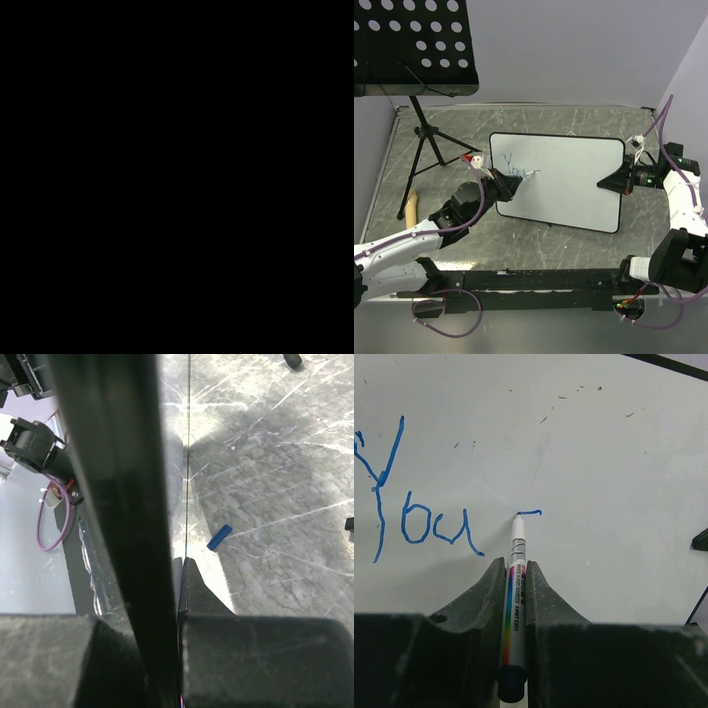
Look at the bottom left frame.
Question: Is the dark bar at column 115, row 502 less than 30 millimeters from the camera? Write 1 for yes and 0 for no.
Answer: 0

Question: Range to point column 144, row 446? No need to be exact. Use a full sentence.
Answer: The distance between the lens and point column 144, row 446 is 47 millimeters.

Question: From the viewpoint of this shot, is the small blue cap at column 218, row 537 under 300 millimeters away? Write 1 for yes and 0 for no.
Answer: 0

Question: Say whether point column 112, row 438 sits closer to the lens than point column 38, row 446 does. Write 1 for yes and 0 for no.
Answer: 1

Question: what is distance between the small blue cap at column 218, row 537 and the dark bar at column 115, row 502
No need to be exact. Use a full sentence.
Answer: The dark bar at column 115, row 502 lies at a distance from the small blue cap at column 218, row 537 of about 348 millimeters.

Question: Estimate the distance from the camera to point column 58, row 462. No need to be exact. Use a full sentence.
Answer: Point column 58, row 462 has a depth from the camera of 605 millimeters.

